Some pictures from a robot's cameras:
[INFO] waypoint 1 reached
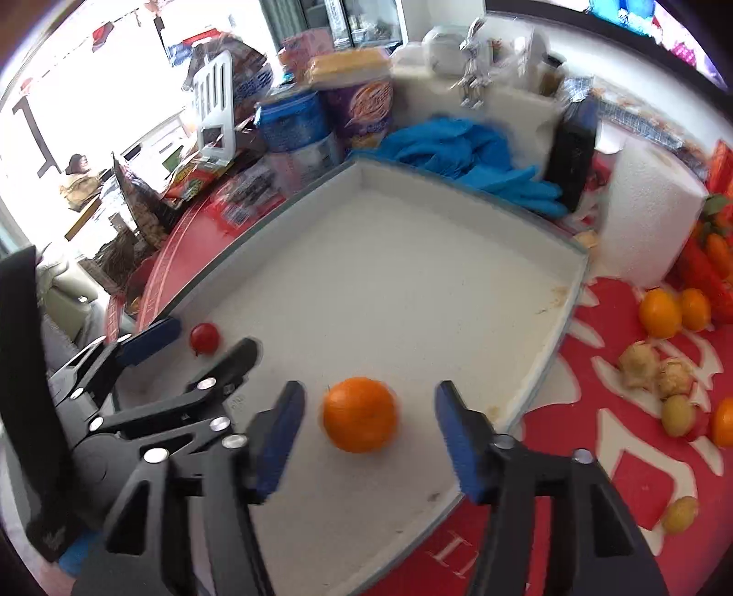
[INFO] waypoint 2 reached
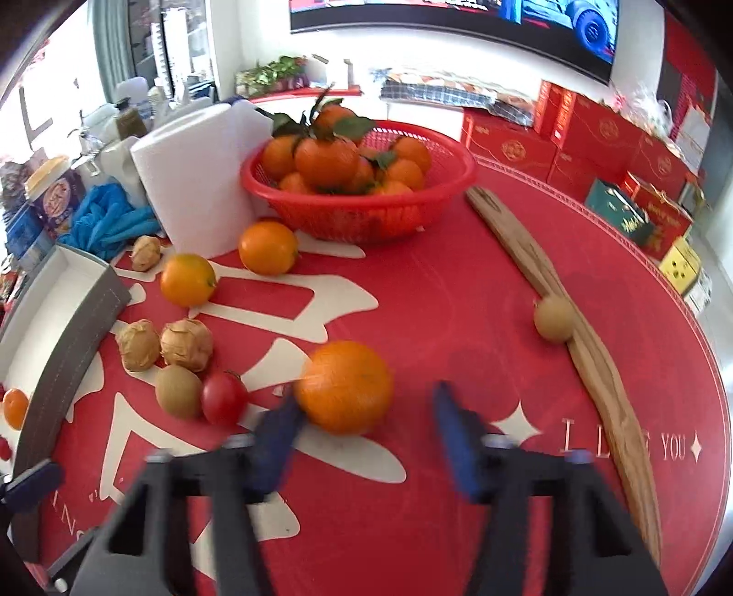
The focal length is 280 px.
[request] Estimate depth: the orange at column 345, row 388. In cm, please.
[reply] The z-distance from the camera to the orange at column 345, row 388 is 9.5cm.
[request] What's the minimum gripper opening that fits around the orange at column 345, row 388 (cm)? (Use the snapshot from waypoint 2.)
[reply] The orange at column 345, row 388 measures 3.5cm across.
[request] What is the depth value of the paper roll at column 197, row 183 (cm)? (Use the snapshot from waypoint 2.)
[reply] The camera is separated from the paper roll at column 197, row 183 by 13.8cm.
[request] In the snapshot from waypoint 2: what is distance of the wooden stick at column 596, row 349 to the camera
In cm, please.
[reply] Looking through the camera, the wooden stick at column 596, row 349 is about 12.6cm away.
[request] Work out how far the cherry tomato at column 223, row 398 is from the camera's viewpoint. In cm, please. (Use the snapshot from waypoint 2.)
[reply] From the lens, the cherry tomato at column 223, row 398 is about 10.4cm away.
